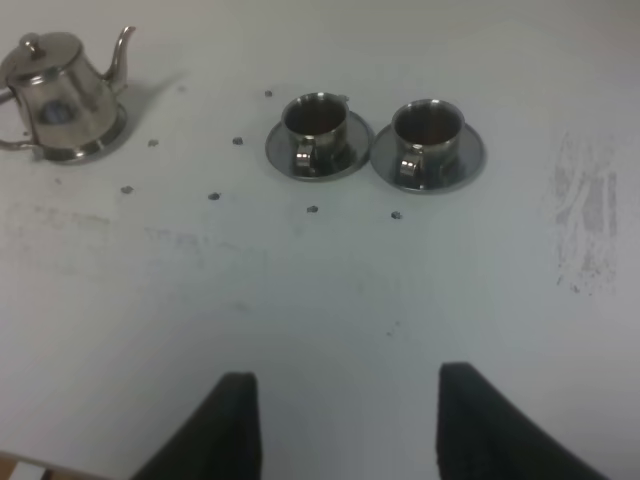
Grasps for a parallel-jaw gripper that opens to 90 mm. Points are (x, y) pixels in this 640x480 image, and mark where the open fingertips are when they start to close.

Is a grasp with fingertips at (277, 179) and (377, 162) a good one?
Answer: No

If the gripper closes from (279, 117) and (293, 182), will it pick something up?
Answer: No

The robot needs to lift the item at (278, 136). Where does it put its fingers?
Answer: [[266, 151], [363, 136]]

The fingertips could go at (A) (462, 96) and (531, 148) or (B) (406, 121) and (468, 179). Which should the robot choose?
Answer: B

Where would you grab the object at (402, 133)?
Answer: [[369, 153], [478, 153]]

